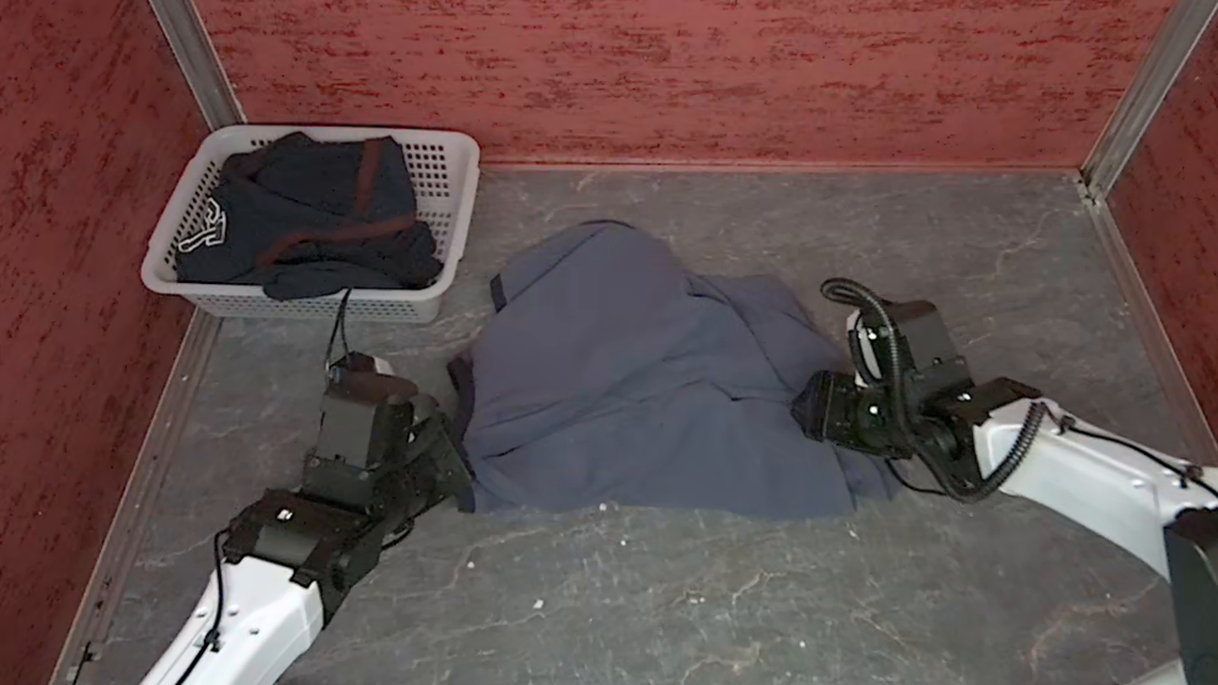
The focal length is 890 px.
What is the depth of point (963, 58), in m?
1.126
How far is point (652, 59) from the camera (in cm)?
112.4
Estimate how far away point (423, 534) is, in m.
0.904
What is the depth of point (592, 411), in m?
0.955
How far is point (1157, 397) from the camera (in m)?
1.028
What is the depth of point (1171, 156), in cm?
113.0
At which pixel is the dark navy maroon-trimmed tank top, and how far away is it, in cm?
(299, 217), 107.5 cm
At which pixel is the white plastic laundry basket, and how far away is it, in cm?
(443, 164), 115.6 cm
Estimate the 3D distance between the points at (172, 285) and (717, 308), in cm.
62.1
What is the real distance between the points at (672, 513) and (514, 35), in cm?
59.6
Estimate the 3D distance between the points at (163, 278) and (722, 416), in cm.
64.4
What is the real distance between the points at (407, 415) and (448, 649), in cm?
31.0
